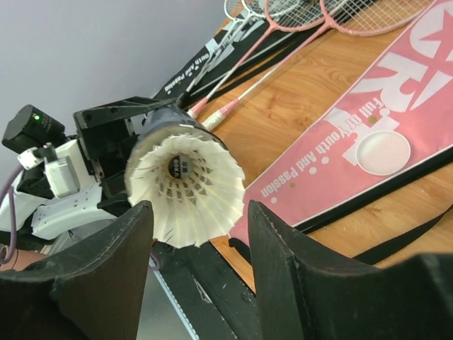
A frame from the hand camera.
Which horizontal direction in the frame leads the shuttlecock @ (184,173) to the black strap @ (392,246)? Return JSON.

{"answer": "right"}

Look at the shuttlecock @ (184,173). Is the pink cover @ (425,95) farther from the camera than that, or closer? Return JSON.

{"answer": "farther"}

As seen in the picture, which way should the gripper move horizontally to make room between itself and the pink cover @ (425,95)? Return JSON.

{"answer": "left"}

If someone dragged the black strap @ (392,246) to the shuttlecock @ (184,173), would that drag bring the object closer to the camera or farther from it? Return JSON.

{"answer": "closer"}

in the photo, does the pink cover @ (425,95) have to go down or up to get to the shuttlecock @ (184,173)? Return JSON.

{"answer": "down"}

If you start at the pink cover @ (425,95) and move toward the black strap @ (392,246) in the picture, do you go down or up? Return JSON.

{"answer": "down"}

